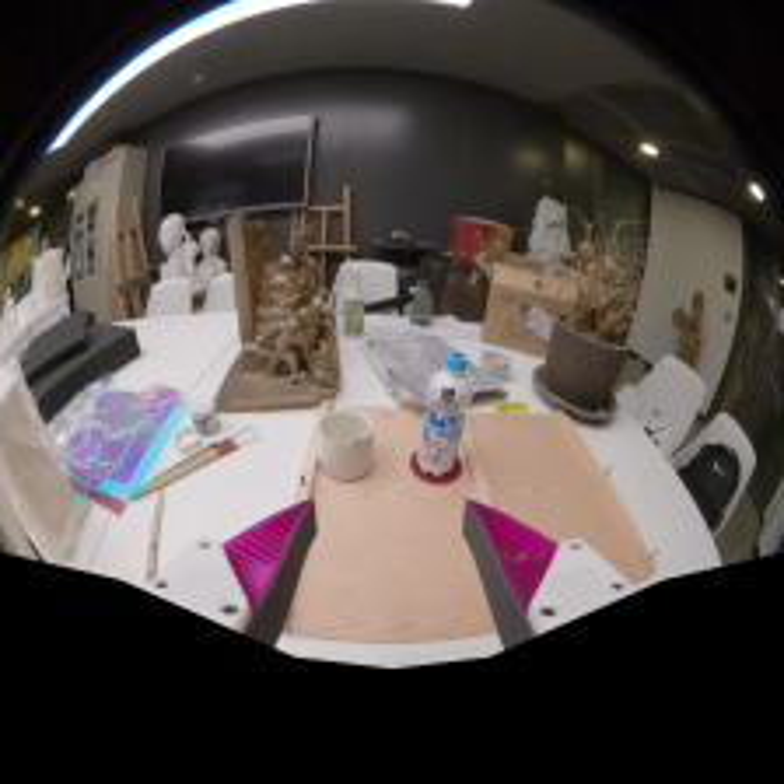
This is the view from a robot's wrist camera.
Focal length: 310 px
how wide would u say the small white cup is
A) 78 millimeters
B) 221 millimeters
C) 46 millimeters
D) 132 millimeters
A
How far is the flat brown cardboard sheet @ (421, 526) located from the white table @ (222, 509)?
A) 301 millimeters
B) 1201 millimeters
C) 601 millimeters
A
